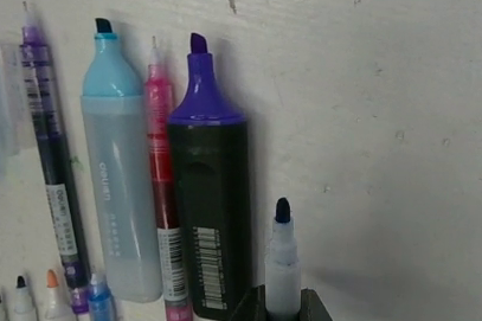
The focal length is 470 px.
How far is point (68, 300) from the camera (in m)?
0.206
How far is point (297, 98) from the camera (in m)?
0.146
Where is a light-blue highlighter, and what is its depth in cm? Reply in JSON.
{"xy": [121, 192], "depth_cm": 16.4}
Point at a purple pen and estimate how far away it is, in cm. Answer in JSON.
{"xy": [53, 162], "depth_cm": 17.6}
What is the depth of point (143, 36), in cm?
15.5
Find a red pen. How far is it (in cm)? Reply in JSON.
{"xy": [167, 228], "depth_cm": 16.8}
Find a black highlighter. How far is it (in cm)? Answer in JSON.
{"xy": [217, 222], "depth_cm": 15.4}
